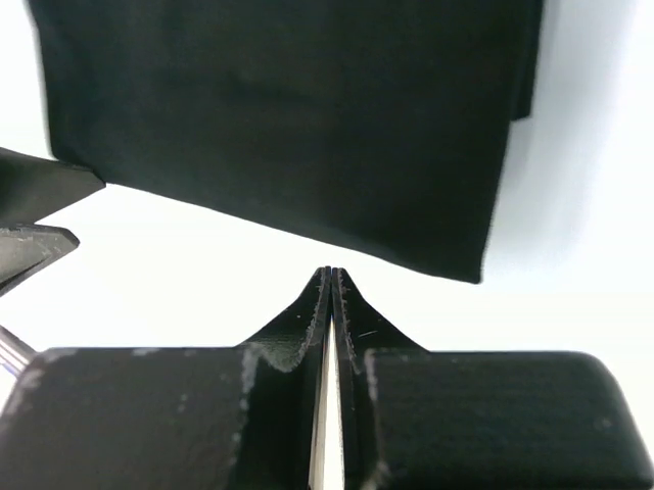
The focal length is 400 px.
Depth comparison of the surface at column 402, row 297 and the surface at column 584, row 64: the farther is the surface at column 402, row 297.
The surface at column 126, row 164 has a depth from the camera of 10.1 inches.
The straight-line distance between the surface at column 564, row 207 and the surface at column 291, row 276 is 5.9 inches.
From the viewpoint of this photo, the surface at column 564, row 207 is 6.0 inches away.
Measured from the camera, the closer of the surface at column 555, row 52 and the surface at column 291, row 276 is the surface at column 555, row 52.
